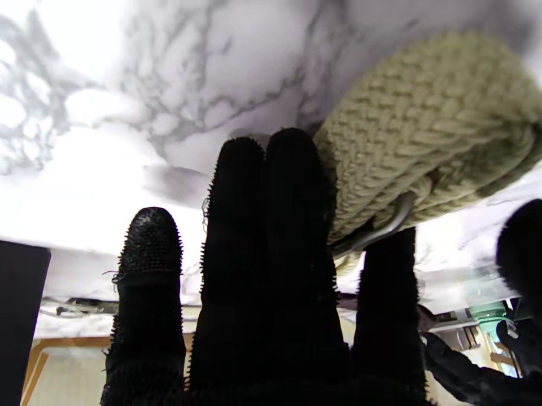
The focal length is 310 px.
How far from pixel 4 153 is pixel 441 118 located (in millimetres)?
135

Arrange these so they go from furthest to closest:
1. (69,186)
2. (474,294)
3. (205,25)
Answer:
(474,294), (69,186), (205,25)

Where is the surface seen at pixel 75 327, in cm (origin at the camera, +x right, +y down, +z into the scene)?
(-23.7, 15.3, 39.4)

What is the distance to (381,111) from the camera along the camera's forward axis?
0.080 meters

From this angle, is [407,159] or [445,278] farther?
[445,278]

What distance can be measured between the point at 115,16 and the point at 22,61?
28 mm

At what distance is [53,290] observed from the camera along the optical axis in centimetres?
24.8

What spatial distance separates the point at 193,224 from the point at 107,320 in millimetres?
284

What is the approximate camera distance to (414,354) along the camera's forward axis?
0.109 m

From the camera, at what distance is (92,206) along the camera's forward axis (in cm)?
14.4

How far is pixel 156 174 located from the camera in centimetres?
12.8

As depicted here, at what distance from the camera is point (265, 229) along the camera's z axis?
0.085 metres

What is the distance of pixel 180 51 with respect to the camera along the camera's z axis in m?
0.081

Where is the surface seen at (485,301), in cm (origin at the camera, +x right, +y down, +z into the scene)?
(52.5, 24.3, 70.7)

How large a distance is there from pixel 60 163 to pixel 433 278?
41.4 centimetres

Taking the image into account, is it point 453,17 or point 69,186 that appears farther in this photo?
point 69,186

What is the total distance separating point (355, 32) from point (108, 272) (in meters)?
0.220

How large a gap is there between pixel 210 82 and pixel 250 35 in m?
0.019

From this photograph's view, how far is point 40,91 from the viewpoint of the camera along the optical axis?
0.293ft

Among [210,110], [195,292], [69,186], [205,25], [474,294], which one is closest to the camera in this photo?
[205,25]

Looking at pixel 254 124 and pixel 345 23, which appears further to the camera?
pixel 254 124

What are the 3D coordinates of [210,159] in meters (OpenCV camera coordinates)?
(-0.023, -0.017, 0.123)

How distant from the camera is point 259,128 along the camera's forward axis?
0.358 feet
